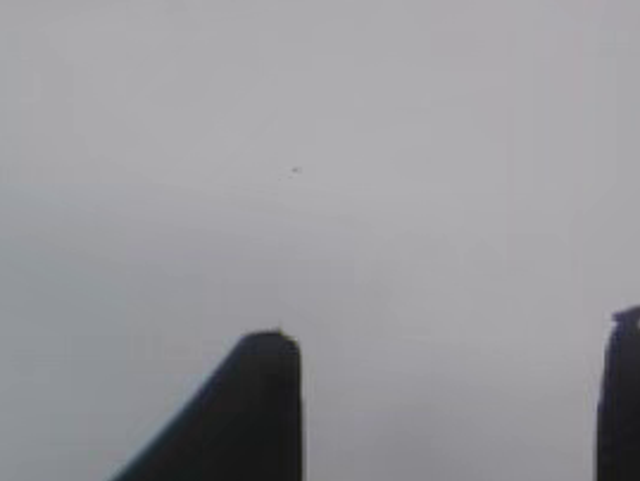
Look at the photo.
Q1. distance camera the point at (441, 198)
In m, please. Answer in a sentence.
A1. The point at (441, 198) lies at roughly 0.324 meters from the camera.

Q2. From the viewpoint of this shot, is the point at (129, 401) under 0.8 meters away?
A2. yes

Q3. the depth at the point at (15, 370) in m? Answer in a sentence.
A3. The camera is separated from the point at (15, 370) by 0.316 meters.

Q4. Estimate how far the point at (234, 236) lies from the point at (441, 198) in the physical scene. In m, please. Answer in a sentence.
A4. The real-world distance between the point at (441, 198) and the point at (234, 236) is approximately 0.057 meters.

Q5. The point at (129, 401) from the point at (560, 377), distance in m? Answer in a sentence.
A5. The distance of the point at (129, 401) from the point at (560, 377) is about 0.116 meters.

